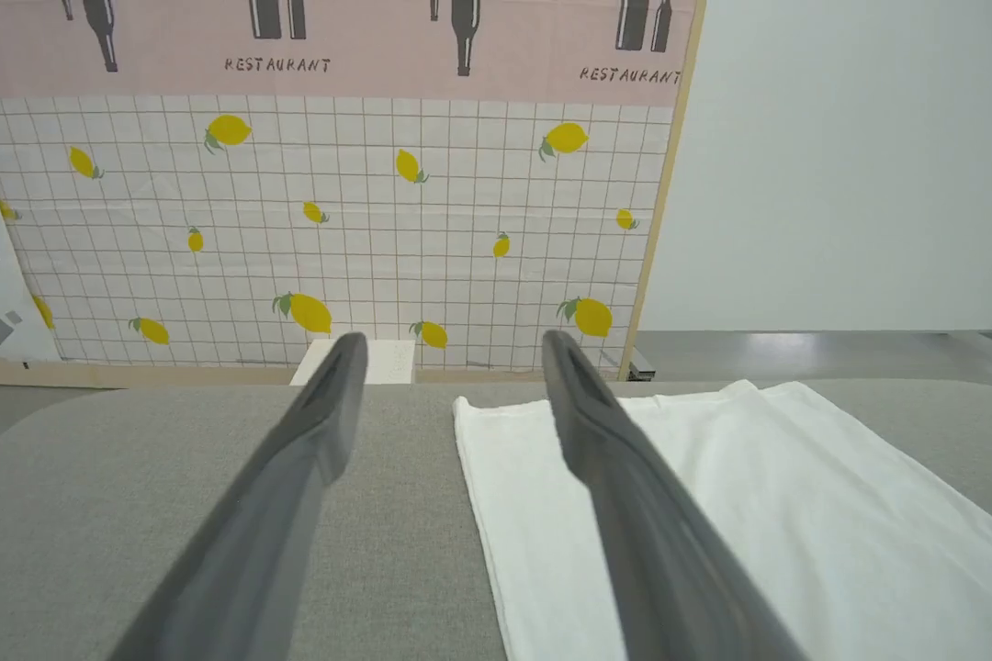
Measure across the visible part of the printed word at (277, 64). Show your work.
Real size: about 17.4 cm
Endpoints: (224, 63), (329, 65)
Size in the image = sqrt((329 - 224)^2 + (65 - 63)^2) = 105 px
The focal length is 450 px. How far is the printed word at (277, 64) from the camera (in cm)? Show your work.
Depth = focal length * real size / size in the image = 450 * 17.4 / 105 = 74.6 cm
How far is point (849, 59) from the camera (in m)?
0.889
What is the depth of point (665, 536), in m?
0.063
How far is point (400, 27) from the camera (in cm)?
71.9
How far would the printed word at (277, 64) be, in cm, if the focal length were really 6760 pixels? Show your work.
Depth = focal length * real size / size in the image = 6760 * 17.4 / 105 = 1120.2 cm
